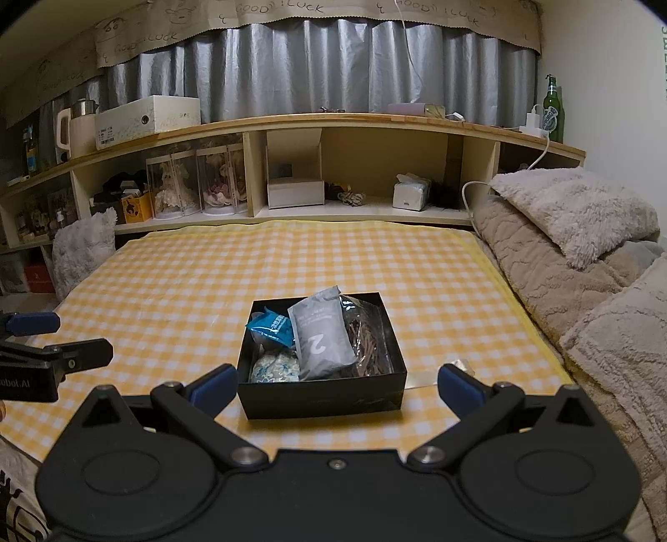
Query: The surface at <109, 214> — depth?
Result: Approximately 782 mm.
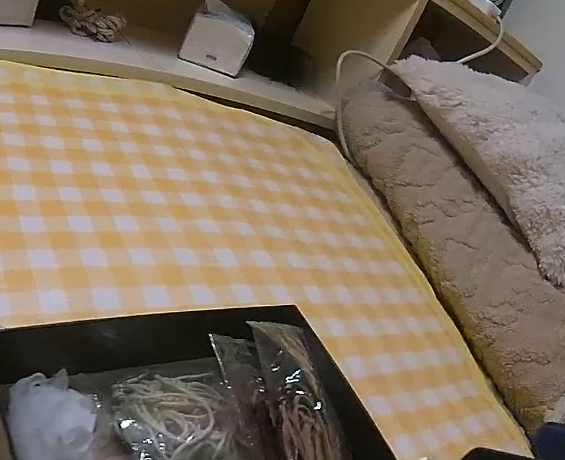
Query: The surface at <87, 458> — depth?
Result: Approximately 218 mm.
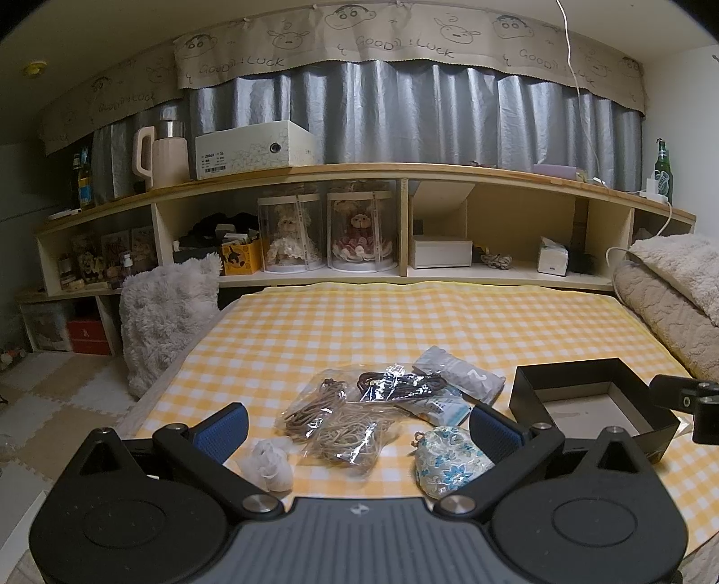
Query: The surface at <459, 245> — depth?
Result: Approximately 899 mm.
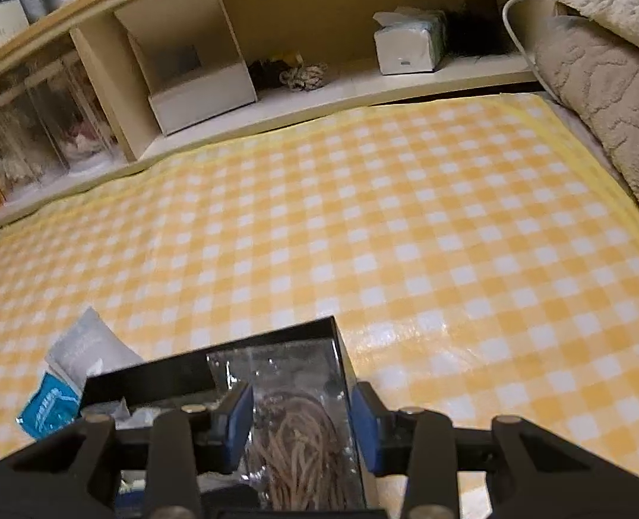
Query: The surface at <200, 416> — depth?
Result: Approximately 99 mm.
